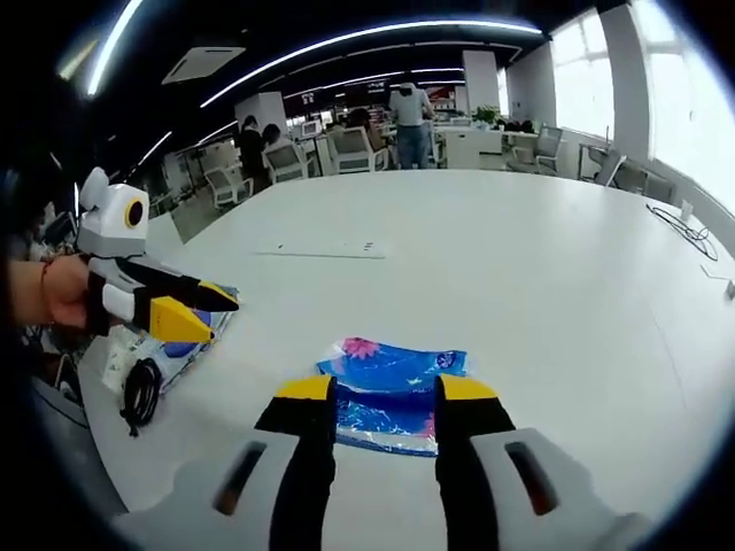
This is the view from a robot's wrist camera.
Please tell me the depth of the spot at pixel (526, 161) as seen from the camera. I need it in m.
Roughly 2.37 m.
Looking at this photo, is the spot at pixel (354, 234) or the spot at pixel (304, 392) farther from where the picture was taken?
The spot at pixel (354, 234).
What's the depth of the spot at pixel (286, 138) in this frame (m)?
Roughly 2.41 m.
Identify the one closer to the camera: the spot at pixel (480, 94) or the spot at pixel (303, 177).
The spot at pixel (303, 177).
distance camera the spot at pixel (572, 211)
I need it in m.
Roughly 0.46 m.
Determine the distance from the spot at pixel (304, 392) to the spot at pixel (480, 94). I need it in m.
Roughly 6.10 m.
